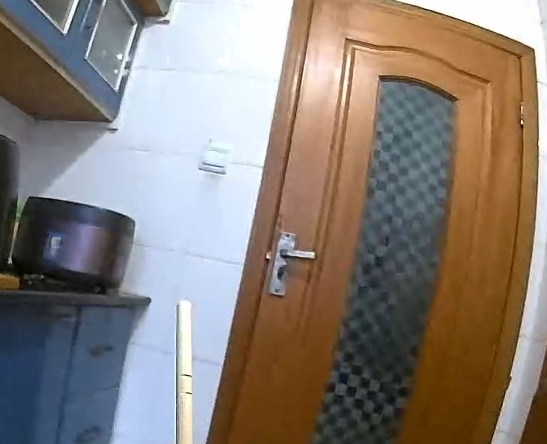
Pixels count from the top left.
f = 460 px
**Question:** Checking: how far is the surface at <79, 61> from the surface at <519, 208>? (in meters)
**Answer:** 1.352 meters

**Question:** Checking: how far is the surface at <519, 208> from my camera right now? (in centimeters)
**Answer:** 135.2 centimeters

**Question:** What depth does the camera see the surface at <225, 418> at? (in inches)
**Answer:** 48.8 inches

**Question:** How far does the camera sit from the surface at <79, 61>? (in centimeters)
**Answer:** 112.3 centimeters

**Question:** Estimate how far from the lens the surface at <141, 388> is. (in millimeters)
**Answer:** 1282 millimeters

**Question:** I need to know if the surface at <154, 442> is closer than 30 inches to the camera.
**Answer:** Nope

